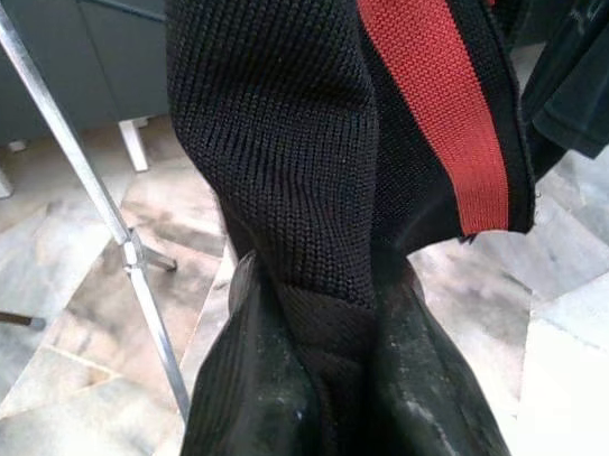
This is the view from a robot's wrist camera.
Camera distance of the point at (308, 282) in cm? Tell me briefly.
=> Around 6.1 centimetres.
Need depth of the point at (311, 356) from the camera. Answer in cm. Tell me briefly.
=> The point at (311, 356) sits about 6.0 centimetres away.
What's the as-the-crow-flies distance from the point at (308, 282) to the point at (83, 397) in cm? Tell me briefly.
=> Roughly 91.5 centimetres in a straight line.
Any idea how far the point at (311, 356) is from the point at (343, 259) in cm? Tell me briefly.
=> roughly 1.4 centimetres
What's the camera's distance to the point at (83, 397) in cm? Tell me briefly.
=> The depth is 81.9 centimetres.
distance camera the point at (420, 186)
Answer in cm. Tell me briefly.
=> About 9.7 centimetres from the camera.
